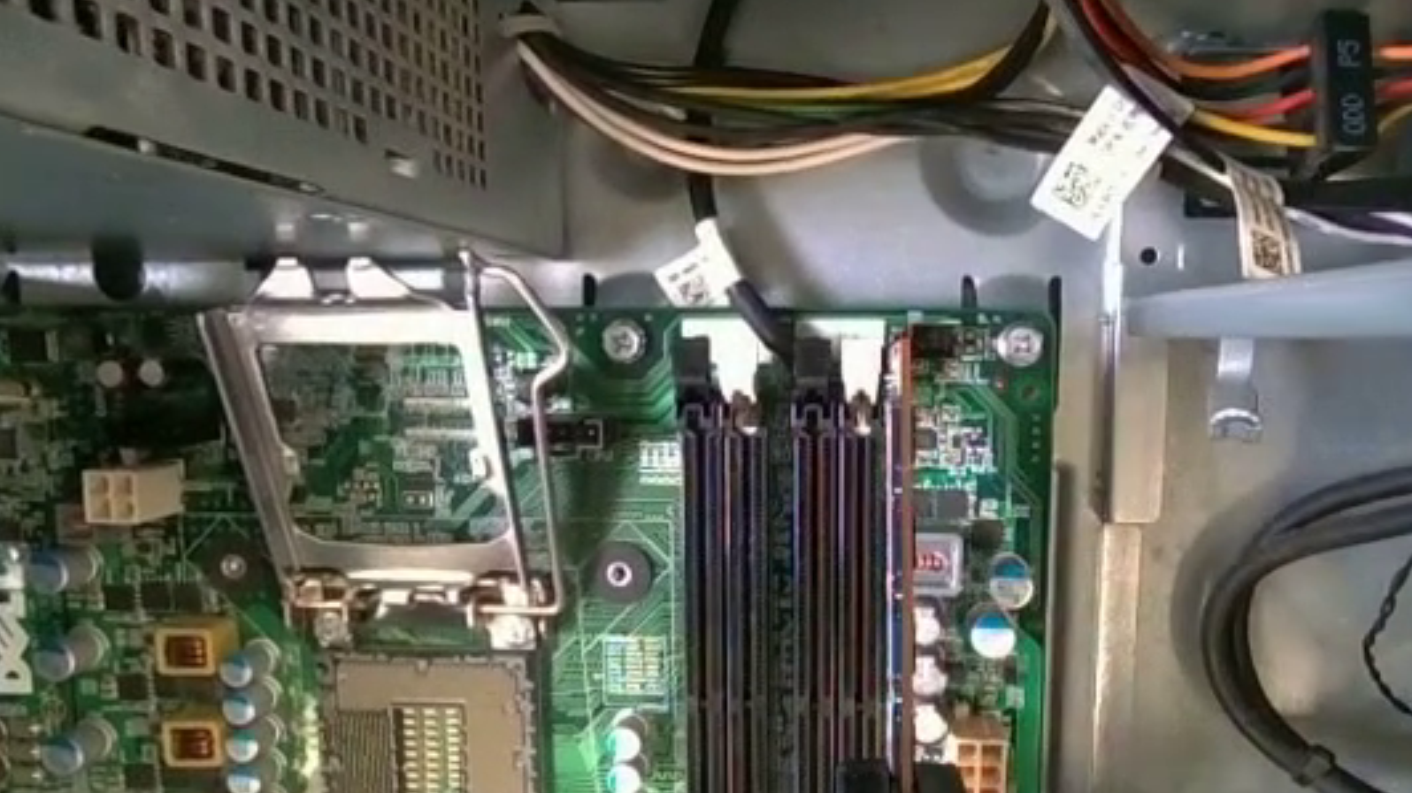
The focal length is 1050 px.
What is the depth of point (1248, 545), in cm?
20.7
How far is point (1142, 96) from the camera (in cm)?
14.5
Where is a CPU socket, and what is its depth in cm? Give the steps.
Location: (418, 738)
Edge pixels: (327, 758), (534, 758)
Apparent span = 534 - 327 = 207 px
Physical span ≈ 4.1 cm
Depth = focal length * physical span / apparent span = 1050 * 4.1 / 207 = 20.8 cm
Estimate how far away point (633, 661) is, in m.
0.200
